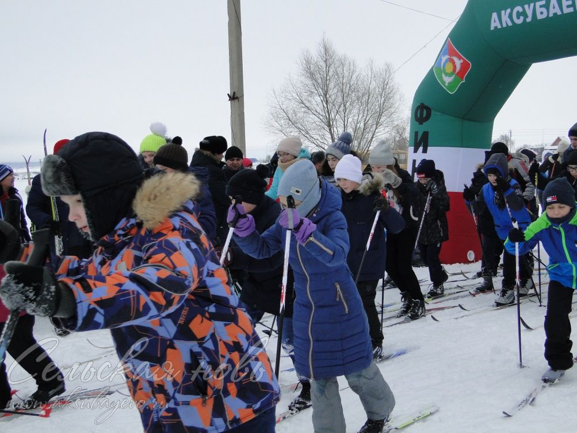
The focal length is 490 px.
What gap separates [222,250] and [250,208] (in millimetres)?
427

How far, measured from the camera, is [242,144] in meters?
8.07

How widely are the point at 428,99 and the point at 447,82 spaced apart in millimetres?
473

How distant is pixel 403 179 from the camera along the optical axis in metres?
5.44

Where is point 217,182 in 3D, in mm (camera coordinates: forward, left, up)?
(5093, 748, 359)

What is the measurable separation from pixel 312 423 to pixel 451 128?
572 cm

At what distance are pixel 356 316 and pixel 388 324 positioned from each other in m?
2.59

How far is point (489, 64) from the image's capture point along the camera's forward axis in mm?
6793

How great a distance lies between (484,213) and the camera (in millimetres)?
6181

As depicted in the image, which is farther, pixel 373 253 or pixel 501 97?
pixel 501 97

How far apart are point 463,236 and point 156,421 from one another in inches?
274

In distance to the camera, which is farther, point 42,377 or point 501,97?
point 501,97

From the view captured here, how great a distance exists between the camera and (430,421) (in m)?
3.13

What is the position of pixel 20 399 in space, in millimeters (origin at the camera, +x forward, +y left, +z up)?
(3657, 2014, -1372)

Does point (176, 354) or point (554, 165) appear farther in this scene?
point (554, 165)

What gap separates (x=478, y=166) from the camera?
6700 millimetres

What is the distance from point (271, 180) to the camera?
905 centimetres

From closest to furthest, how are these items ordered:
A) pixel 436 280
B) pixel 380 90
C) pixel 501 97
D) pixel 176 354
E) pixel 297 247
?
pixel 176 354
pixel 297 247
pixel 436 280
pixel 501 97
pixel 380 90

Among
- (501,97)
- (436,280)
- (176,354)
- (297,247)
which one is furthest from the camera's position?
(501,97)

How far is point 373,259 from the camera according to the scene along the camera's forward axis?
426 centimetres

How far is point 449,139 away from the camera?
7.65 metres

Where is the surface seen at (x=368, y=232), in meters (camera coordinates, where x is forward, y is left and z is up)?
(4.31, -0.71, -0.15)

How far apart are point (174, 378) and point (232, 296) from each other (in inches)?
12.2
